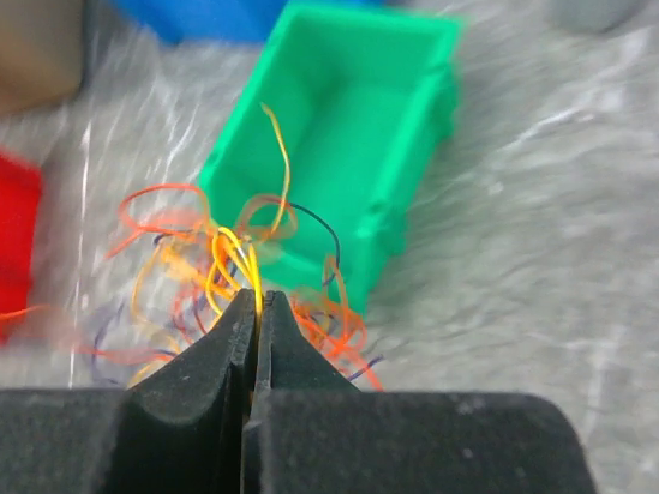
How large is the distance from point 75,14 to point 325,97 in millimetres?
292

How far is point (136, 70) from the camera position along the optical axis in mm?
483

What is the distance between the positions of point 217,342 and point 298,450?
7.2 centimetres

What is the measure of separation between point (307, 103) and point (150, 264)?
0.178 meters

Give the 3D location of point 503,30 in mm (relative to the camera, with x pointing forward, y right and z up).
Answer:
(384, 125, 157)

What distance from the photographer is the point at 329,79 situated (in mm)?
399

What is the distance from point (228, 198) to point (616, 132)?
25.0cm

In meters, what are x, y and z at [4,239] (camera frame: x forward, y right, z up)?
(0.418, -0.277, 0.006)

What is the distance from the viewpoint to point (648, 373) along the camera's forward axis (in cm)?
29.7

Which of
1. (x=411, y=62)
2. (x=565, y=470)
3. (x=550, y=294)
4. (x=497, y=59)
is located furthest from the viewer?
(x=497, y=59)

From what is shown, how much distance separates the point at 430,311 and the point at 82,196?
32.2cm

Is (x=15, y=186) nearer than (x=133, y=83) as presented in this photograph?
Yes

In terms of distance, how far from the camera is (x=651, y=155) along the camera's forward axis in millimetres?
331

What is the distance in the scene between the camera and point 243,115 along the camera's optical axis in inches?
12.93

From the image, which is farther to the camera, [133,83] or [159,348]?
[133,83]

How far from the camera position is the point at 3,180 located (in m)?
0.421

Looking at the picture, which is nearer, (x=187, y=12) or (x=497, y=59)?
(x=497, y=59)

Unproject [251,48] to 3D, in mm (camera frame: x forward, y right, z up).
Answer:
(448, -69, 174)

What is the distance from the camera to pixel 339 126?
15.56 inches

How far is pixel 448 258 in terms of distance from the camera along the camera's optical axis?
34.6 centimetres

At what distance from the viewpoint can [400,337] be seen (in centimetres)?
33.8

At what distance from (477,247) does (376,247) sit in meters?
0.078

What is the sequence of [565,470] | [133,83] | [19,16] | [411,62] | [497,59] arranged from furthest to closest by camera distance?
1. [133,83]
2. [19,16]
3. [497,59]
4. [411,62]
5. [565,470]
